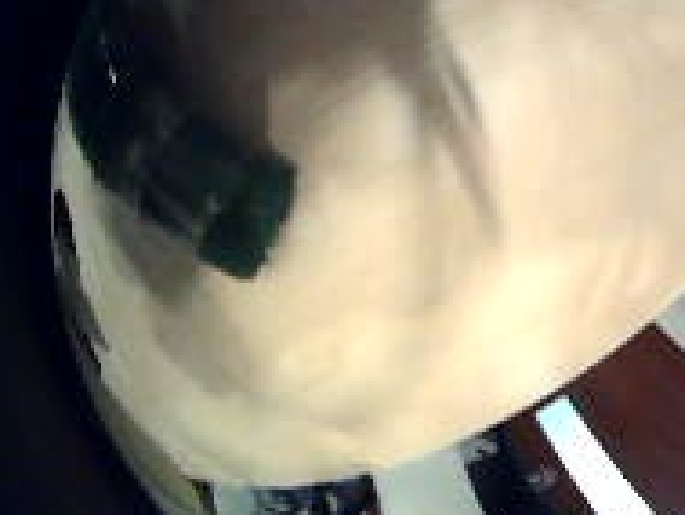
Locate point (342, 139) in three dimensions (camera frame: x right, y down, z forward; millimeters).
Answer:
(-2, -29, 71)

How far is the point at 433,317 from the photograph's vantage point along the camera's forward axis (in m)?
0.101

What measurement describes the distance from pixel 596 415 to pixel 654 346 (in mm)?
468

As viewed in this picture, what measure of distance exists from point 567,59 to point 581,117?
0.064 feet

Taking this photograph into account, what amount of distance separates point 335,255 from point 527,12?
0.088 m

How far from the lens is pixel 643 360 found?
2.455ft

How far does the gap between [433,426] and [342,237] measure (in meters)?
0.131

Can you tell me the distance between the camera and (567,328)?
0.103 metres

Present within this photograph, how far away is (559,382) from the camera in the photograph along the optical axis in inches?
5.29

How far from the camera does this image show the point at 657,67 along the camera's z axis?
3.1cm

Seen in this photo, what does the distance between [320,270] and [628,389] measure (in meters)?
1.516

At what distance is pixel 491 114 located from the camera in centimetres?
5.8

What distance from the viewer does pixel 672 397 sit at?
0.550 meters

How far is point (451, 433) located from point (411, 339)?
4.06 inches

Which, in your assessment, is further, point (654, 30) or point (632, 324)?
point (632, 324)

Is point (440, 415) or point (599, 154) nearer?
point (599, 154)

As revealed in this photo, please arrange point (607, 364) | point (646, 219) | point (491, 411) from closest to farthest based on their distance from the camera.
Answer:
point (646, 219)
point (491, 411)
point (607, 364)

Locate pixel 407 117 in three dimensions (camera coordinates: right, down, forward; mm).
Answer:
(13, -34, 64)

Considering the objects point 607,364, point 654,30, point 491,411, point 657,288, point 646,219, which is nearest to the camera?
point 654,30

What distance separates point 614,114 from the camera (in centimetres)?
4.6

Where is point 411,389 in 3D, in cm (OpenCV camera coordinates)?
(2.5, 6.2, 12.9)

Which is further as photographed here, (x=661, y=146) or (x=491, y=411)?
(x=491, y=411)

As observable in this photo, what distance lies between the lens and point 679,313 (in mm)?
578
